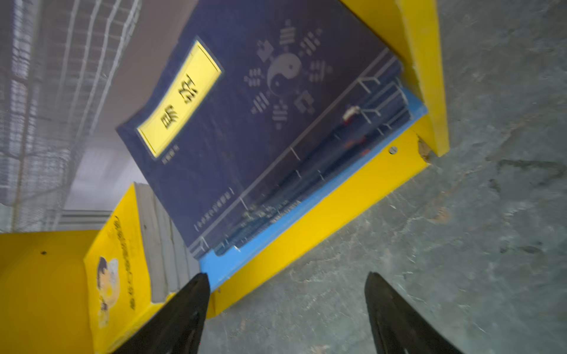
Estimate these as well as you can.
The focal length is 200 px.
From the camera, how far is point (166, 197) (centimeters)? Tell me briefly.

Its depth is about 16.7 cm.

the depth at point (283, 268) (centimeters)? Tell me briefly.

Point (283, 268) sits about 34.2 cm away.

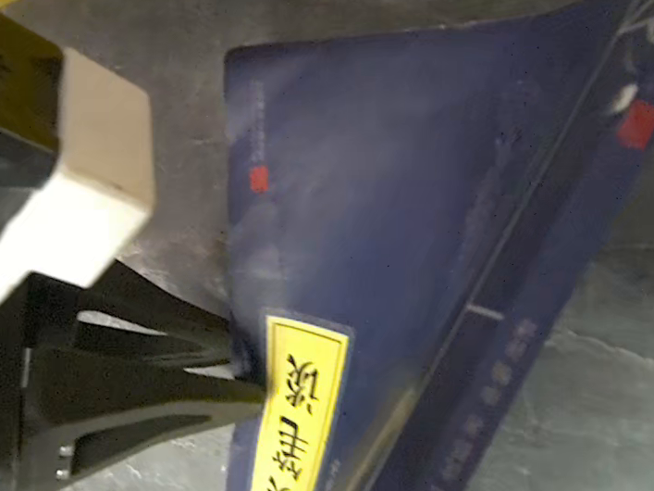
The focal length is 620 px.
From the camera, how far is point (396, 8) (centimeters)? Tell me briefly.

Its depth is about 18.6 cm.

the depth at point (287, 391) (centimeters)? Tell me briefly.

Point (287, 391) sits about 19.7 cm away.

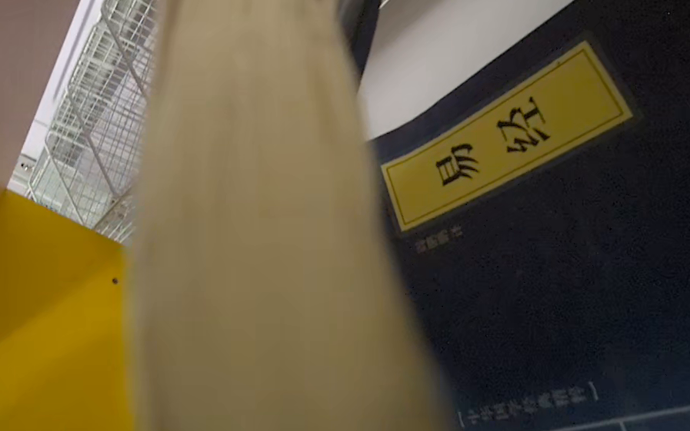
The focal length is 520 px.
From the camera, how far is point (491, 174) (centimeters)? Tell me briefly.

Its depth is about 21.7 cm.

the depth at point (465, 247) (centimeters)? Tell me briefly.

Point (465, 247) sits about 22.1 cm away.

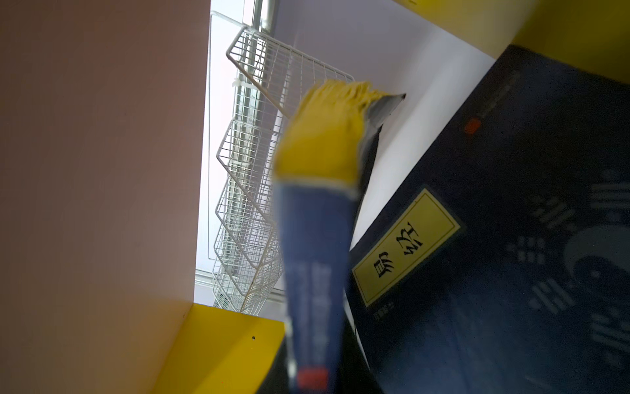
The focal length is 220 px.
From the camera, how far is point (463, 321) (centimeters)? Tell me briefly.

Its depth is about 11.5 cm.

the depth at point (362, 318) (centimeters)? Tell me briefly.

Point (362, 318) sits about 16.6 cm away.

